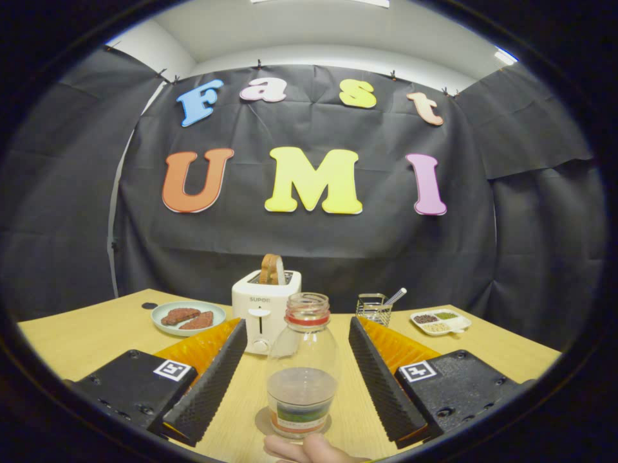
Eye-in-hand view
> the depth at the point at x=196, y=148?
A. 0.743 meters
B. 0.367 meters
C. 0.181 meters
A. 0.743 meters
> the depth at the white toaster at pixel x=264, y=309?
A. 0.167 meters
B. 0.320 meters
B. 0.320 meters
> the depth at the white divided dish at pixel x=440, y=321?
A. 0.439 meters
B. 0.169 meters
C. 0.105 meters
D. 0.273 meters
A. 0.439 meters
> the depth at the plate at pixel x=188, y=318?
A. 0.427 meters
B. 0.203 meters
A. 0.427 meters
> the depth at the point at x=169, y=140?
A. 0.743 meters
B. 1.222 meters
A. 0.743 meters
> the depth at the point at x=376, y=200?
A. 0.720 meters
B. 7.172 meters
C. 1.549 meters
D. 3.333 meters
A. 0.720 meters
